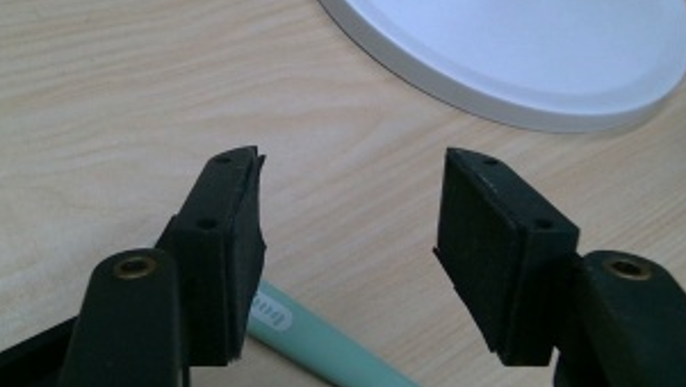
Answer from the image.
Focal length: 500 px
**Question:** Determine whether the brush handle seen at (372, 372) or the spot at pixel (646, 272) is closer to the camera.
[A] the brush handle seen at (372, 372)
[B] the spot at pixel (646, 272)
**Answer:** B

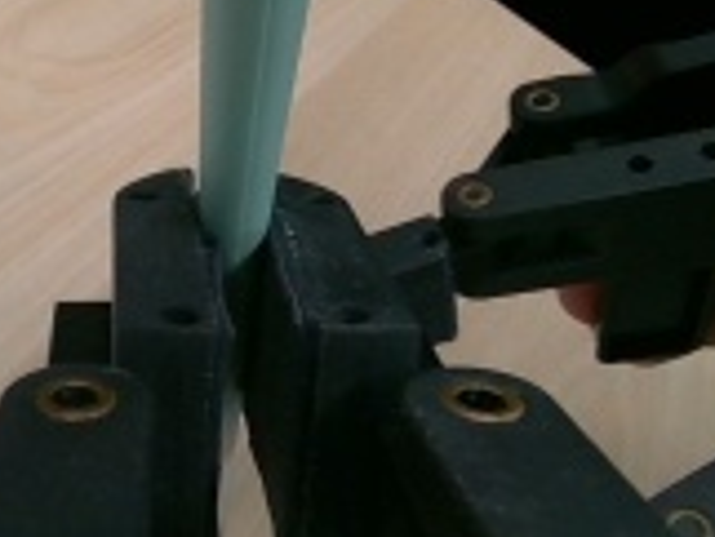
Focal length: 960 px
**Question:** Determine whether the spot at pixel (242, 219) or the spot at pixel (131, 521) is closer to the camera.
[A] the spot at pixel (131, 521)
[B] the spot at pixel (242, 219)
**Answer:** A

